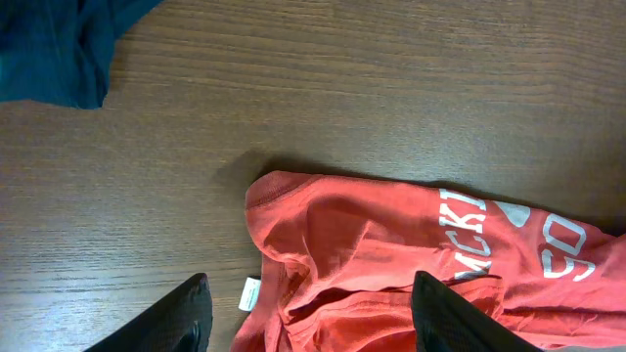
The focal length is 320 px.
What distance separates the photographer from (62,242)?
237mm

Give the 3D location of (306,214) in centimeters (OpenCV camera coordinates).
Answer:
(-0.6, 2.8, 23.9)

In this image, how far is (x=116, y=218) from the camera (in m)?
0.24

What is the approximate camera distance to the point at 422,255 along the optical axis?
0.25 meters

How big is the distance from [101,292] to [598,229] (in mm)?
464

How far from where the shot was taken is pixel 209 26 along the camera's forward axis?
0.21m

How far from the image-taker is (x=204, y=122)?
22.7 centimetres

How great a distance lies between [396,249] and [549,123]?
17.7cm

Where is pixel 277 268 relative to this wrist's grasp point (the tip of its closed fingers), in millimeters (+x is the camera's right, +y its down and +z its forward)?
(-30, 42, 166)

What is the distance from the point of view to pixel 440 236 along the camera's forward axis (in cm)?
26.5

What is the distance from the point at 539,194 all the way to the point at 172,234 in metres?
0.33

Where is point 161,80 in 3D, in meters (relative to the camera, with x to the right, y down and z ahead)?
(-0.103, -0.065, 0.214)

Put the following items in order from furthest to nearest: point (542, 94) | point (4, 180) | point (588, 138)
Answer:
point (588, 138) > point (542, 94) > point (4, 180)

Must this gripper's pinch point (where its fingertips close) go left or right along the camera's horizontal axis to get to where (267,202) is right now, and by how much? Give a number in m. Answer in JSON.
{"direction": "left", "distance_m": 0.033}

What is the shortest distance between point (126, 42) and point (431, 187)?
0.829ft

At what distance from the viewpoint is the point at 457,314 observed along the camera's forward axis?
67mm

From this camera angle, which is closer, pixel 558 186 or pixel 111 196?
pixel 111 196

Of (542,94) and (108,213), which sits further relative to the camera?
(542,94)

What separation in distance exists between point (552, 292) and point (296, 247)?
27.4 centimetres

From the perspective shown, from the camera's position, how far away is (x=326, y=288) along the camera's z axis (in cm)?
25.8

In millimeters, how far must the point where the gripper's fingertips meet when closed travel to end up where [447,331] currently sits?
39

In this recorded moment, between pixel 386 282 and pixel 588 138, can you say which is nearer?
pixel 386 282

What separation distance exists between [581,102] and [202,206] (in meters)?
0.33

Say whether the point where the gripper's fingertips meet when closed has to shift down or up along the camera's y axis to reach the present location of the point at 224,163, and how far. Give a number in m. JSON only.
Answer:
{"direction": "up", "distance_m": 0.044}

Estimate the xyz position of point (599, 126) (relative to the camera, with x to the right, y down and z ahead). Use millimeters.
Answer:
(258, -46, 285)

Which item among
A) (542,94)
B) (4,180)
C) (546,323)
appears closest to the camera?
(4,180)

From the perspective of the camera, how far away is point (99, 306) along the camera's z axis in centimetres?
25.8
